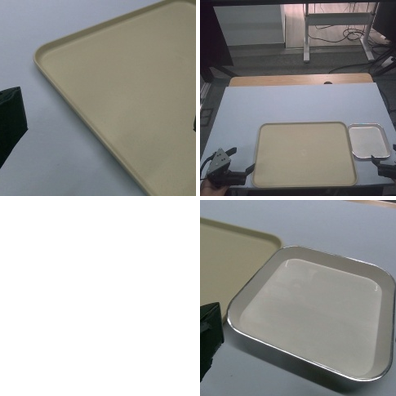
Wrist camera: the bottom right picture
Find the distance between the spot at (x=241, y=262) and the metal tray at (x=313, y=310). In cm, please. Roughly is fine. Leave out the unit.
12
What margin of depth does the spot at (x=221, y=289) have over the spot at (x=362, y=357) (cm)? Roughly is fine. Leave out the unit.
4
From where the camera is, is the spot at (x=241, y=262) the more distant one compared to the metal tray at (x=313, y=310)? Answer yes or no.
Yes
